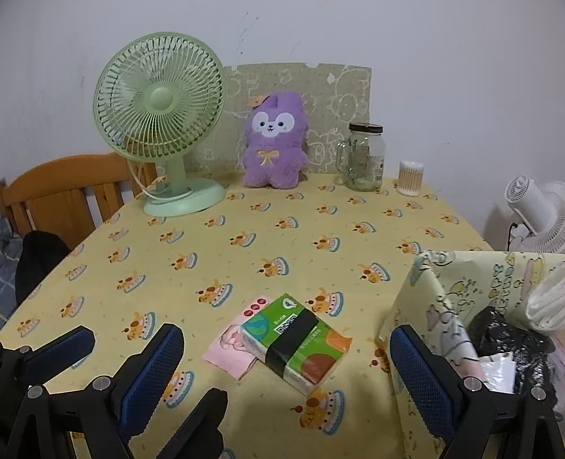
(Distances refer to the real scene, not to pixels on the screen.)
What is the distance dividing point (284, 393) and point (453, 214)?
0.457 metres

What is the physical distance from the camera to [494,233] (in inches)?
26.79

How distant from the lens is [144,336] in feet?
0.709

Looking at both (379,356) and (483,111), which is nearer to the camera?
(379,356)

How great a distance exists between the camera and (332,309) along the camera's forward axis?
0.248 meters

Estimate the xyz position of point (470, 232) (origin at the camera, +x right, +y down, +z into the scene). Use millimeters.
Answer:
(326, -2, 382)

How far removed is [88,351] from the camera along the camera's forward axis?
0.118m

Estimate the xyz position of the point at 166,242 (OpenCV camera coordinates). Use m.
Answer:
(-0.173, 0.017, 0.375)

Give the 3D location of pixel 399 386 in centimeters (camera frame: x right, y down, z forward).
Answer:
(8.1, 10.7, 14.8)

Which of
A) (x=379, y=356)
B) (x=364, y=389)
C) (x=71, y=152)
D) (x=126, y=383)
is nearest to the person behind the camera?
(x=126, y=383)

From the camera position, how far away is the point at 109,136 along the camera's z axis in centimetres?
33.7

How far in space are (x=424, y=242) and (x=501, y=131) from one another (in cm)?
54.9

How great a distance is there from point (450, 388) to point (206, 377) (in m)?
0.180

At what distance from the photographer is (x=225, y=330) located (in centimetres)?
21.6

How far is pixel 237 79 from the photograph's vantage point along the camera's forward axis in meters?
0.562

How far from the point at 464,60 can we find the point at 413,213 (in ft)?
1.573

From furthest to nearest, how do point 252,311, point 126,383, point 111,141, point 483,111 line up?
point 483,111, point 111,141, point 252,311, point 126,383

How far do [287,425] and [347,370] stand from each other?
0.067 meters

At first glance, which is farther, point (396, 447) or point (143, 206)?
point (143, 206)

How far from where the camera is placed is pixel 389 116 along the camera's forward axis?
576 millimetres

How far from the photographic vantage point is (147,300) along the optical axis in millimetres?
261

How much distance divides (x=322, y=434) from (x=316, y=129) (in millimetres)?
607
